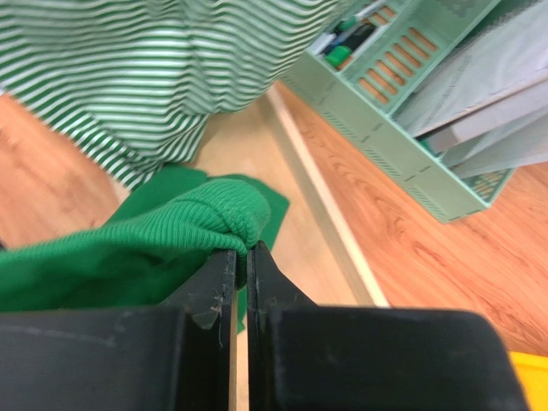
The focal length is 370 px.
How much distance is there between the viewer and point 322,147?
53.7 centimetres

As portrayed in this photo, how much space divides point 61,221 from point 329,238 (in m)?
0.337

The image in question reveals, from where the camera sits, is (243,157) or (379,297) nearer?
(379,297)

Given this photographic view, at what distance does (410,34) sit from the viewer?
62.0 cm

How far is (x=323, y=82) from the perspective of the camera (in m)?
0.490

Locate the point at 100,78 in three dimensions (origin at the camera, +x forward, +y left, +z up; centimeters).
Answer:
(37.8, 18.6, 13.6)

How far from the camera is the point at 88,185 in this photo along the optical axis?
0.455 metres

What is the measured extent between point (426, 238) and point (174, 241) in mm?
480

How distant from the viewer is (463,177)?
0.533m

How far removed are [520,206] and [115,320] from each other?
663mm

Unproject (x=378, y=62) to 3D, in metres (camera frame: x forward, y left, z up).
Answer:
(0.592, -0.163, 0.226)

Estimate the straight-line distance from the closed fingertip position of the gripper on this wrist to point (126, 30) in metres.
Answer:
0.297

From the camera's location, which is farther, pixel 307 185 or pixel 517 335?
pixel 517 335

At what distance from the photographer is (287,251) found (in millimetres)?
479

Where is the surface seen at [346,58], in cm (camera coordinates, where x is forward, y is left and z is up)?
(56.4, -10.8, 22.2)

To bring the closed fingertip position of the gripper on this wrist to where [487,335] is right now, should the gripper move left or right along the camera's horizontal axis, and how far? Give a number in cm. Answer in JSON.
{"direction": "right", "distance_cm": 3.2}

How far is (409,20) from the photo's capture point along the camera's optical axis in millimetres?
610

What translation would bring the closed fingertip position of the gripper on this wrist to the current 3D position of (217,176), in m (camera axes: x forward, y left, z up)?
(0.333, 0.063, 0.055)

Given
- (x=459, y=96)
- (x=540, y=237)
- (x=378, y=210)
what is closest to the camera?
(x=459, y=96)

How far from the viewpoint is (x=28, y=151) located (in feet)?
1.476

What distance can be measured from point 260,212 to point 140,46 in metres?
0.310

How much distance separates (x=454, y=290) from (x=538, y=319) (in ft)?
0.414

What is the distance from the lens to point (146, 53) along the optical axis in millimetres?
365

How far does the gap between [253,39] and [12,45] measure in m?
0.222

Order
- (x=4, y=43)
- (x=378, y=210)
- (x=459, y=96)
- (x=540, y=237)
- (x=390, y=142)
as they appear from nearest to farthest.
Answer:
(x=4, y=43)
(x=459, y=96)
(x=390, y=142)
(x=378, y=210)
(x=540, y=237)

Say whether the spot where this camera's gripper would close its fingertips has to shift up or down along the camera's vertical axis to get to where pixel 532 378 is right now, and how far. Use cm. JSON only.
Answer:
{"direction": "down", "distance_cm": 20.6}

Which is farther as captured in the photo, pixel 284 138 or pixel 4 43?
pixel 284 138
